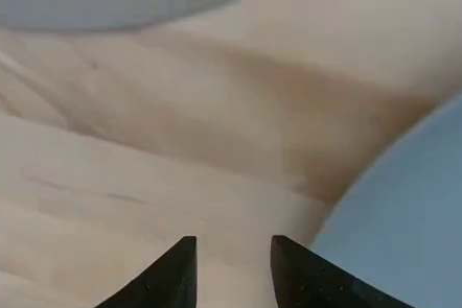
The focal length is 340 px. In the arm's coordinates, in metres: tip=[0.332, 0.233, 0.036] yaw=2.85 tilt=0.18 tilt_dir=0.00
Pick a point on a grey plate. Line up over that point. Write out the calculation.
Grey plate: pixel (459, 198)
Where the gripper would land: (249, 194)
Gap right in the image ≈ 0.083 m
Gap up in the image ≈ 0.005 m
Image right, in the arm's axes = (cos(yaw), sin(yaw)) = (cos(2.85), sin(2.85)) = (-0.958, 0.287)
Image up, in the arm's axes = (-sin(yaw), cos(yaw)) = (-0.287, -0.958)
Move = gap right · image right + gap up · image up = 0.083 · (-0.958, 0.287) + 0.005 · (-0.287, -0.958) = (-0.081, 0.019) m
New position = tip + move = (0.332, 0.233) + (-0.081, 0.019) = (0.251, 0.252) m
Length of the move = √((-0.081)² + 0.019²) = 0.083 m
Lined up to begin with (within 0.02 m)? 0.083 ≥ 0.02, so no
